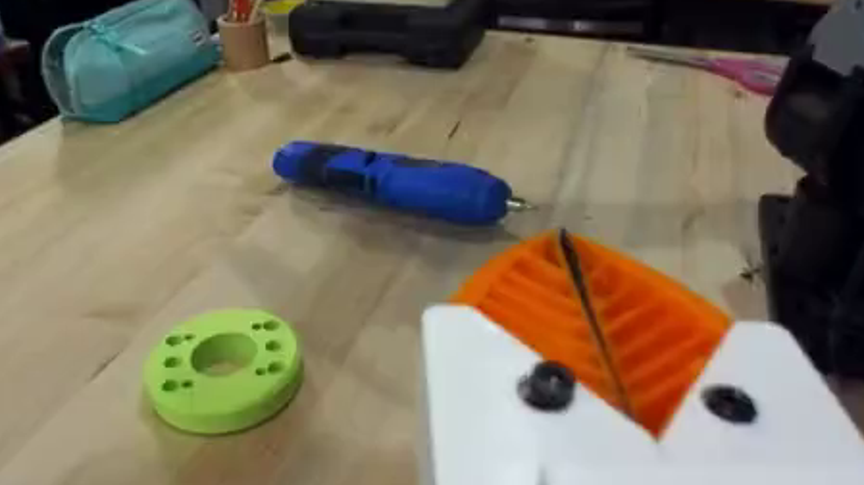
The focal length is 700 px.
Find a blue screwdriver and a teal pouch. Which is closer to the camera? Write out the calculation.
Blue screwdriver: pixel (455, 193), depth: about 53.8 cm
Teal pouch: pixel (120, 60), depth: about 76.1 cm
Comparison: 53.8 < 76.1
Closer: blue screwdriver
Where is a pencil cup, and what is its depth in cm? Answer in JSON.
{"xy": [245, 35], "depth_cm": 86.9}
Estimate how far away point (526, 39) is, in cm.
96.1
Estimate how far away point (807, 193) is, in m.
0.448
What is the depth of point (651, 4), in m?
1.740
